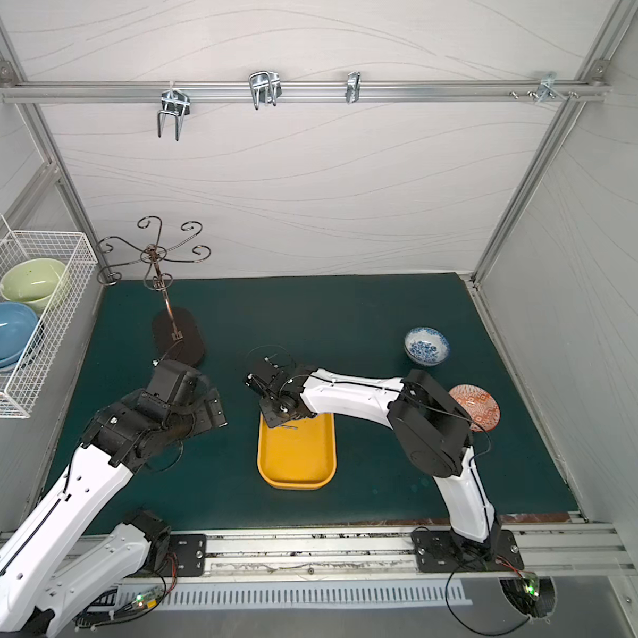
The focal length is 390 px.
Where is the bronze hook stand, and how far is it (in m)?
(178, 337), 1.072 m
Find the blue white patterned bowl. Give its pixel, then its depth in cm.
(427, 346), 105.9 cm
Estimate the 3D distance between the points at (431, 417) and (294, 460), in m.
0.40
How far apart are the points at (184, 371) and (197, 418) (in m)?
0.14
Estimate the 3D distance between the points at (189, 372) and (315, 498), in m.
0.44
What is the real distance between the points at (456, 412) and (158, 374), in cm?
43.0
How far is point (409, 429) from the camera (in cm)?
51.2
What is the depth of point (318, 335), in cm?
107.4
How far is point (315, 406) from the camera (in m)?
0.67
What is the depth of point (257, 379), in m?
0.75
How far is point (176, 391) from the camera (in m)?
0.55
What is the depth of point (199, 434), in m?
0.67
